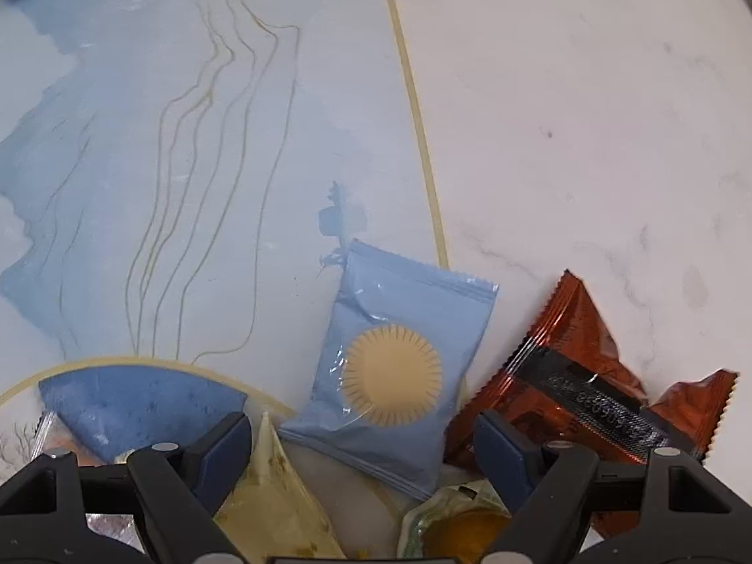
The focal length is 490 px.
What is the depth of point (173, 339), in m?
0.185
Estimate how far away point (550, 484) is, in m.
0.081
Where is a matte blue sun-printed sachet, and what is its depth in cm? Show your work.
Pixel: (406, 326)
Opposite edges: (355, 467), (422, 264)
Apparent span = sqrt((422 - 355)**2 + (467 - 264)**2) = 214 px
Real span ~ 8.4 cm
Depth = focal length * real span / apparent span = 490 * 8.4 / 214 = 19.2 cm
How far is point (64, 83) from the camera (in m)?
0.201
